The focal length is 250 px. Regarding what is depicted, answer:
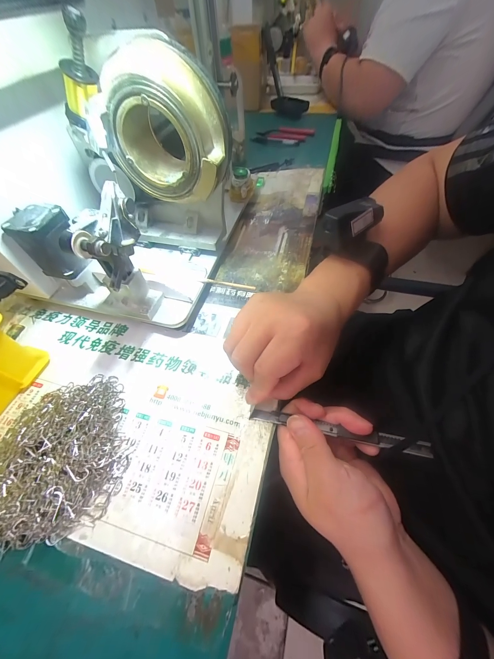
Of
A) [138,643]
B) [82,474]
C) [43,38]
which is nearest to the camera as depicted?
[138,643]

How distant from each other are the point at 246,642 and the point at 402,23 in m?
1.458

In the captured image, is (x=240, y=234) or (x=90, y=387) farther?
(x=240, y=234)

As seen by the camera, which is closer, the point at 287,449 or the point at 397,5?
the point at 287,449

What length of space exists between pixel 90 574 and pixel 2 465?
117 millimetres

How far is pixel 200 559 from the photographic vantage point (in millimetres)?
174

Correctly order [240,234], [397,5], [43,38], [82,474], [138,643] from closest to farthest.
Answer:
[138,643] < [82,474] < [43,38] < [240,234] < [397,5]

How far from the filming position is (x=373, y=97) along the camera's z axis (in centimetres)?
63.6

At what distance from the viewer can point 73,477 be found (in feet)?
0.643

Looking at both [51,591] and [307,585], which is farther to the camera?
[307,585]

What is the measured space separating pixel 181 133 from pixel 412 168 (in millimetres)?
271

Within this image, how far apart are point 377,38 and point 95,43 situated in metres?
0.665

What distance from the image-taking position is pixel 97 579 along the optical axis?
0.562ft

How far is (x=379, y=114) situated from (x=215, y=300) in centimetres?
77.9

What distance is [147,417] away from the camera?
0.763 ft

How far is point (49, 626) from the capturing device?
6.32 inches

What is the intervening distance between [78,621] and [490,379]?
35.5cm

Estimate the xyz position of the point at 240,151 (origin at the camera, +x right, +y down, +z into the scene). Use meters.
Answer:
(-0.014, -0.363, 0.507)

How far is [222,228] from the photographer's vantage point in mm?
321

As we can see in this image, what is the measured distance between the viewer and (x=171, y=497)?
0.195 m

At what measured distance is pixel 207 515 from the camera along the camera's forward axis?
18.7 cm

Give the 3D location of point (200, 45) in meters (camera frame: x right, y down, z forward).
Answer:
(-0.056, -0.341, 0.298)

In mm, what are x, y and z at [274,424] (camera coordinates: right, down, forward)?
(24, 85, 222)
